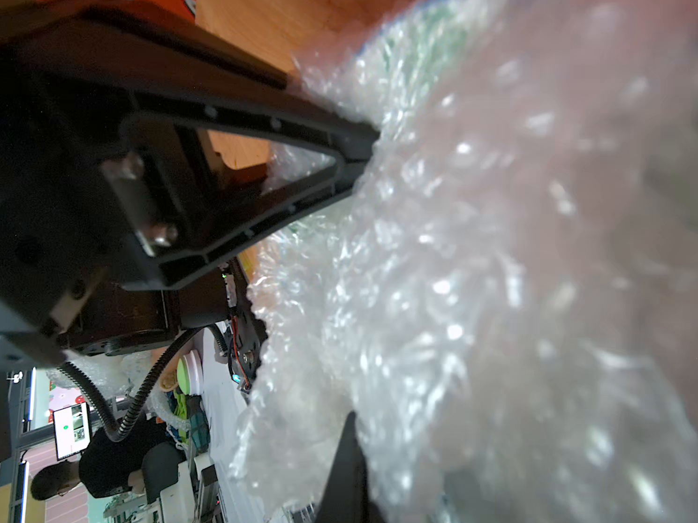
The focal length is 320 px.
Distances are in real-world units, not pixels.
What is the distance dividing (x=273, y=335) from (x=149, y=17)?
0.094 metres

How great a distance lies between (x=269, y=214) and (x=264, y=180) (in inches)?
0.78

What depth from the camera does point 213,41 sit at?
0.296 ft

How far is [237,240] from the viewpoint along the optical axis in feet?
0.343

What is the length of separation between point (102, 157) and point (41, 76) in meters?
0.017

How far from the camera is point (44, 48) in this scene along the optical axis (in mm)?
68

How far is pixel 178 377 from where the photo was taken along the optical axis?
699 mm

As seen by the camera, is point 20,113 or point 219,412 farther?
point 219,412

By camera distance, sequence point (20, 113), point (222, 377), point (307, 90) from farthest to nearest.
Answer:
point (222, 377), point (307, 90), point (20, 113)

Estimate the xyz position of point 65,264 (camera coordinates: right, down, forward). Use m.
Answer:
(-0.070, 0.001, 0.083)

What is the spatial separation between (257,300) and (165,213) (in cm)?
4.3

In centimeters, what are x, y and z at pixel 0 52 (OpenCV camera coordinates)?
(-6.9, -3.9, 6.5)

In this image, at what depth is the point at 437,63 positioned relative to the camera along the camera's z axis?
0.066m

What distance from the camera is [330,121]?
0.274 feet

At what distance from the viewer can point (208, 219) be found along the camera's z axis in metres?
0.105

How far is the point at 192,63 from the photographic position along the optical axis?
7.9cm

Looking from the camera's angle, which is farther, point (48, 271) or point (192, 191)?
point (192, 191)

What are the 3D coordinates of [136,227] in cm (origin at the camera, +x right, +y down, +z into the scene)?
(-5.7, -0.9, 8.9)

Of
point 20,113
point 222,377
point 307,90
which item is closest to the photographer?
point 20,113

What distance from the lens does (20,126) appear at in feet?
0.222

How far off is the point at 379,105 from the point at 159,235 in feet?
0.230

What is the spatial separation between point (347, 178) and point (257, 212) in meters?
0.030
